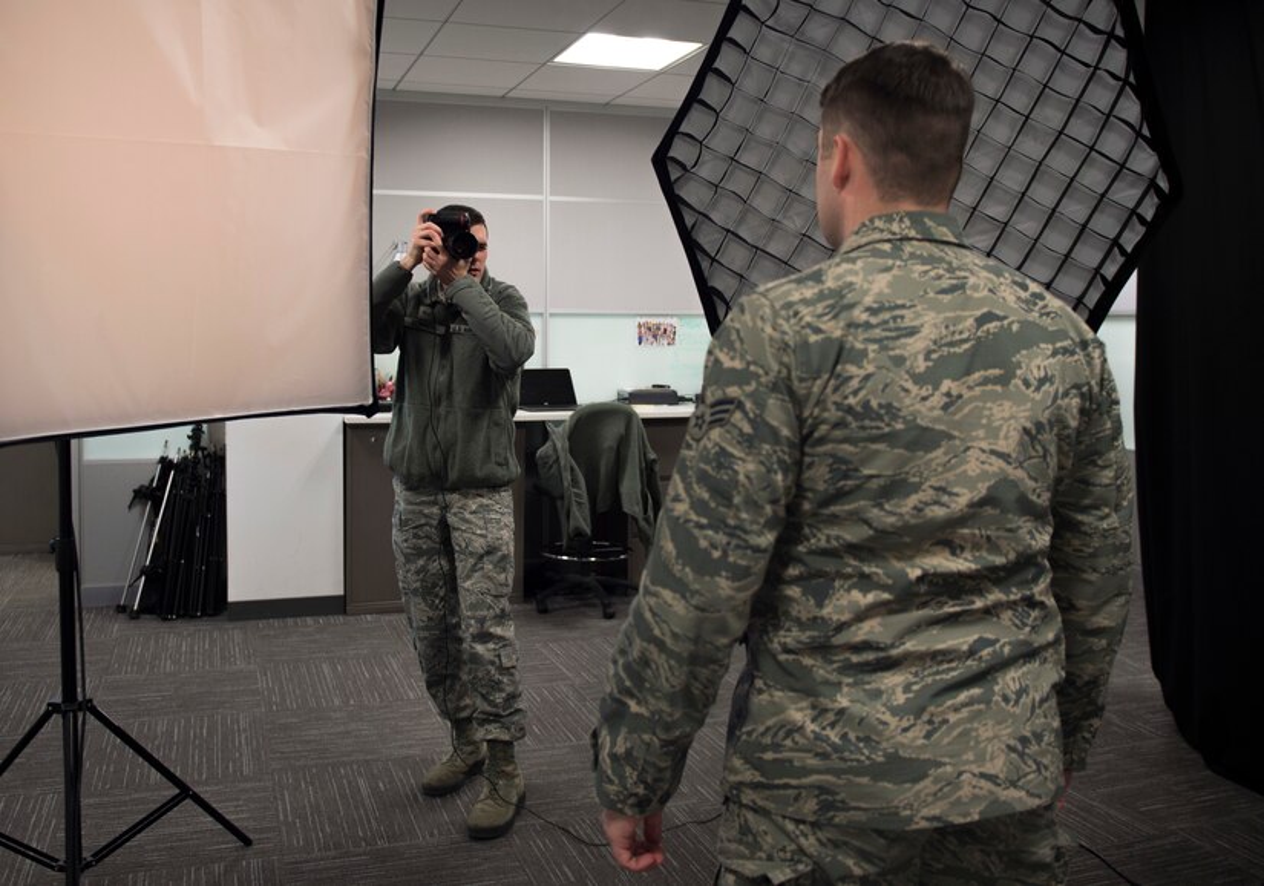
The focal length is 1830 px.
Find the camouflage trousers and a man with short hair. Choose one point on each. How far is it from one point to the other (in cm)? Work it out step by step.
Camouflage trousers: pixel (890, 853), depth ≈ 252.7 cm
Man with short hair: pixel (881, 540), depth ≈ 250.1 cm
Difference across the image ≈ 43.4 cm
Depth difference = 252.7 − 250.1 = 2.6 cm
Total distance = √(difference across the image² + depth difference²) = √(43.4² + 2.6²) = 43.5 cm
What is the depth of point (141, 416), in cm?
310.8
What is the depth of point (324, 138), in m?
3.244
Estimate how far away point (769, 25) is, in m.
2.590
